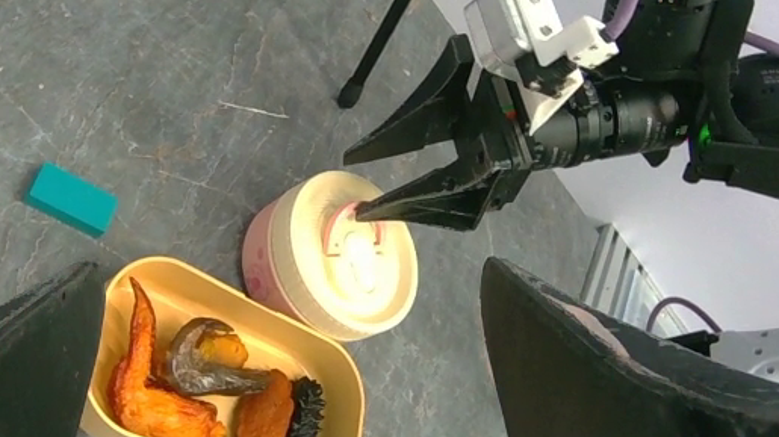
How far forward is the smooth tan oval lid @ x=351, y=254, measured from the fingertips along where the gripper points? Don't use digits.
seventeen centimetres

how far left or right do the fingers have to go to be in line with the smooth tan oval lid @ x=351, y=254
Don't use digits.
right: four centimetres

